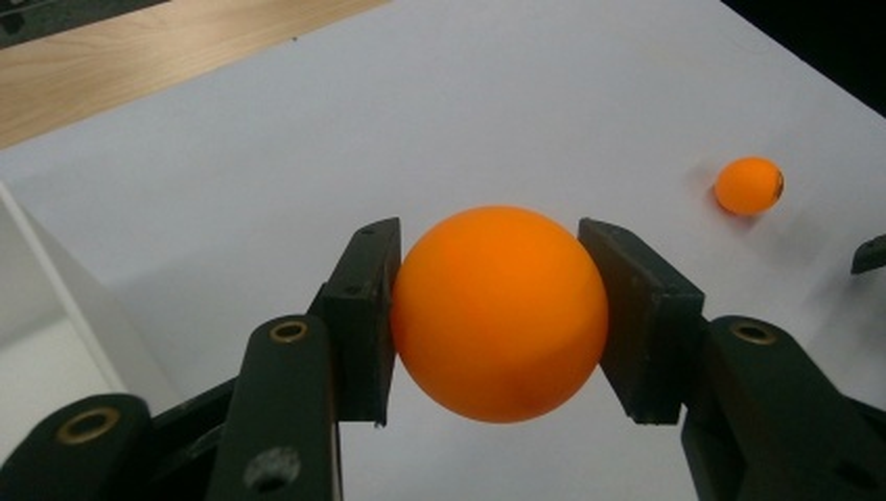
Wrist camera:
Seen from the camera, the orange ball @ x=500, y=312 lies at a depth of 8.0 cm.
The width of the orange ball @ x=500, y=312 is 4.2 cm.
